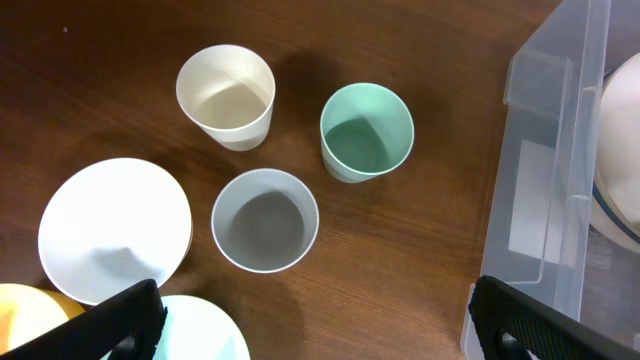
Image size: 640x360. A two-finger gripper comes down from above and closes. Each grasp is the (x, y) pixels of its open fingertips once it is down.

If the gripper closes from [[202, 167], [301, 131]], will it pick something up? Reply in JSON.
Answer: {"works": false, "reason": "slips"}

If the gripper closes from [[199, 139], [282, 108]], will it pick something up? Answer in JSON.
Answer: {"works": true}

